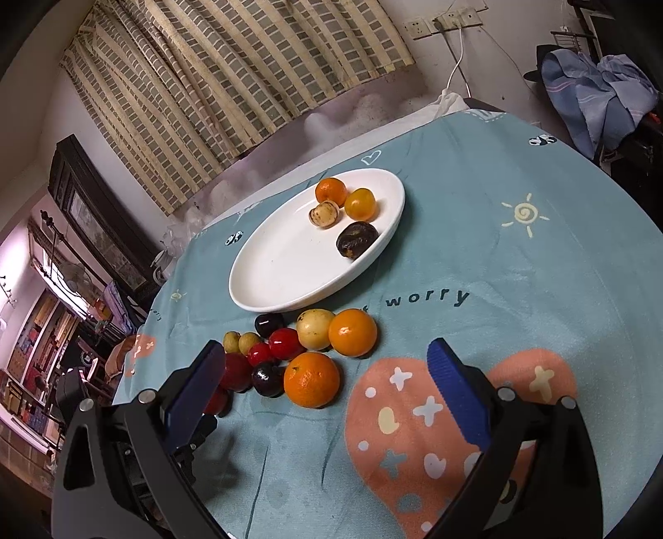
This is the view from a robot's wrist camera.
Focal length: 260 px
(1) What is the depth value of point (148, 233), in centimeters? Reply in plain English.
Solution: In camera coordinates, point (148, 233) has a depth of 145 cm.
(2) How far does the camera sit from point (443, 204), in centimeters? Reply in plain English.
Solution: The camera is separated from point (443, 204) by 24 cm.
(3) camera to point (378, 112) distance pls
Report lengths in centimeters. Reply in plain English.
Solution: The distance between the lens and point (378, 112) is 90 cm.
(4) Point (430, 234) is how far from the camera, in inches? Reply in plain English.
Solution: The camera is separated from point (430, 234) by 9 in.
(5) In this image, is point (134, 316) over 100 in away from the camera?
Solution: No
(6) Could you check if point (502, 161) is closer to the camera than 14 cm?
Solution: No
